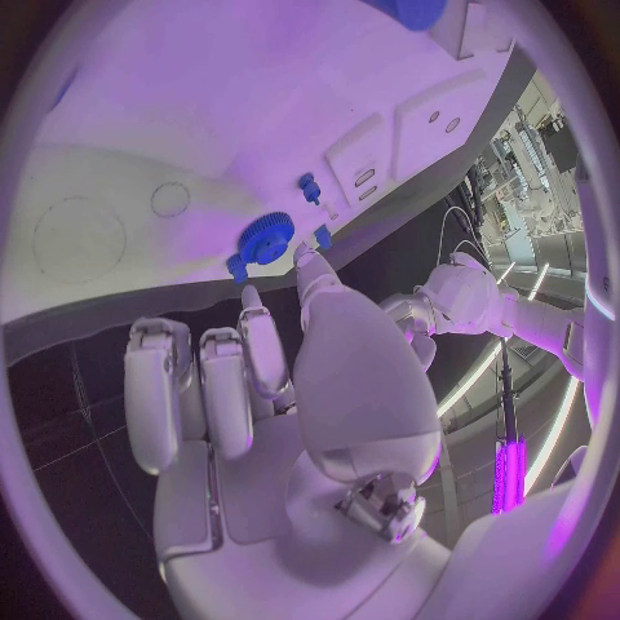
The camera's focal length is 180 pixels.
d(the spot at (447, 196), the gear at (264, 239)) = 78cm.
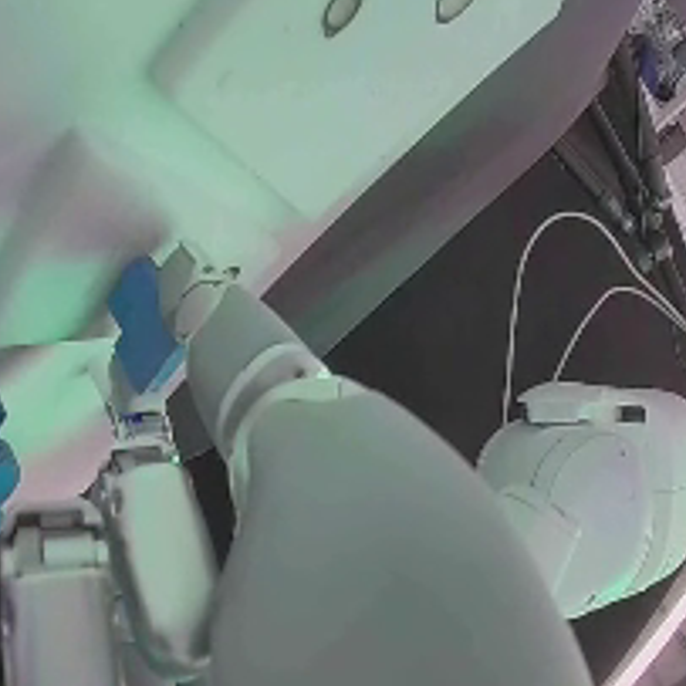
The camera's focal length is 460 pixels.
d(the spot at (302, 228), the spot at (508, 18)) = 12cm.
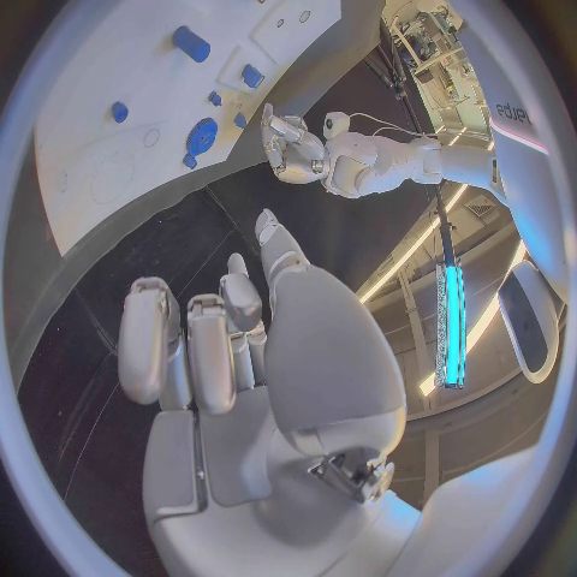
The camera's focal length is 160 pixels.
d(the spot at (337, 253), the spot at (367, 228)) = 29cm.
